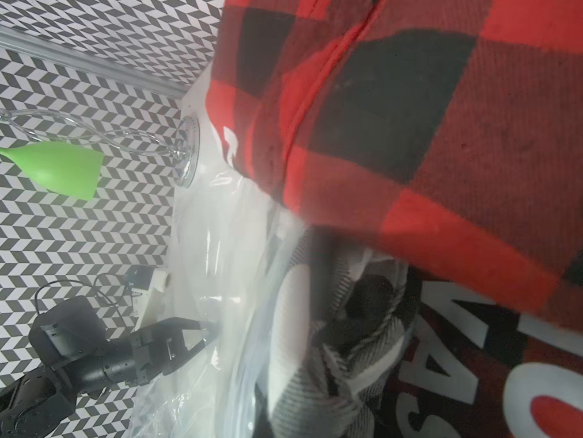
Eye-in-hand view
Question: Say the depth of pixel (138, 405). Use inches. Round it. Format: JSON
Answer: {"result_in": 27}

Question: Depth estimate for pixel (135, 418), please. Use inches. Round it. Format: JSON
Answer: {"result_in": 27}

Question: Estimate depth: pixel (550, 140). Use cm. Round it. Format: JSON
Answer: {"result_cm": 7}

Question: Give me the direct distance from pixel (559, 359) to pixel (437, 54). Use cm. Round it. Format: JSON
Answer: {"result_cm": 10}

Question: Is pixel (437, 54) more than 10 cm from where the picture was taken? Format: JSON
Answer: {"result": false}

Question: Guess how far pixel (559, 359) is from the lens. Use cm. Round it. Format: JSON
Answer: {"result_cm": 10}

